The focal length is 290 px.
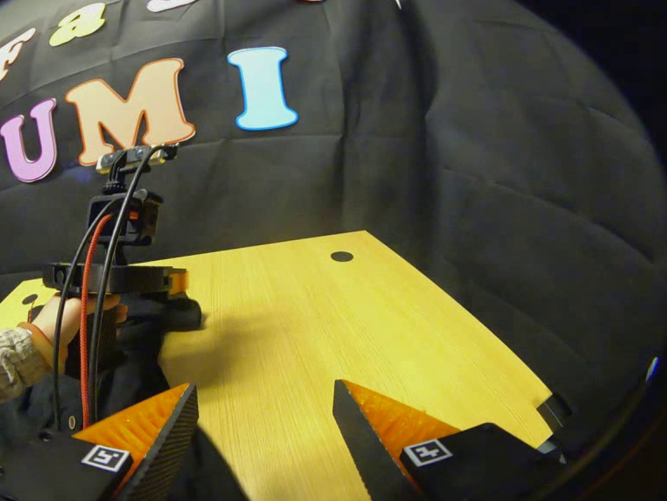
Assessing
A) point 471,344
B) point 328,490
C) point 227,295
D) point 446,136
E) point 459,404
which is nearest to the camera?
point 328,490

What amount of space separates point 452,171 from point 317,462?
96.8 centimetres

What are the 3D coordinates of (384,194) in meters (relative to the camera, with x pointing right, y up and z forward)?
(0.162, 0.196, 0.865)

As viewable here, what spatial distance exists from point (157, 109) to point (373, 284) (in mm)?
725

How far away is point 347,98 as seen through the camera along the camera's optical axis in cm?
71.6

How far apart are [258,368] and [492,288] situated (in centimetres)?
85.2

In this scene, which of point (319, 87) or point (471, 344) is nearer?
point (471, 344)

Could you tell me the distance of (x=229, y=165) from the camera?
693mm

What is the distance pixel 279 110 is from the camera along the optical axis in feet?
2.24

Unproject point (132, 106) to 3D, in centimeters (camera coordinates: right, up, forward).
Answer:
(-48.7, 47.1, 53.9)

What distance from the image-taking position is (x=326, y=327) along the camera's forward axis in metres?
0.42

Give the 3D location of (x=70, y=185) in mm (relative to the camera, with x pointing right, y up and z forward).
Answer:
(-726, 254, 550)

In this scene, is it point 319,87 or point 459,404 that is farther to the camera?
point 319,87

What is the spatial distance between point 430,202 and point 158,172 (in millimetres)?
865

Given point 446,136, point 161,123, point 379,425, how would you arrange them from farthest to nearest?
point 446,136 → point 161,123 → point 379,425

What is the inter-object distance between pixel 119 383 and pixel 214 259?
43.5 centimetres

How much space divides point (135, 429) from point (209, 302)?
0.41 metres

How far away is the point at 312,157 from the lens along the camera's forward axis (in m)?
0.75

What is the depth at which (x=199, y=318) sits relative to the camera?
1.256 ft

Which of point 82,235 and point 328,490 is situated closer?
point 328,490

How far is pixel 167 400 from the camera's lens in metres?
0.10

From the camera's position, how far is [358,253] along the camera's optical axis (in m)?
0.69

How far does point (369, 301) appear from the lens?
0.50m
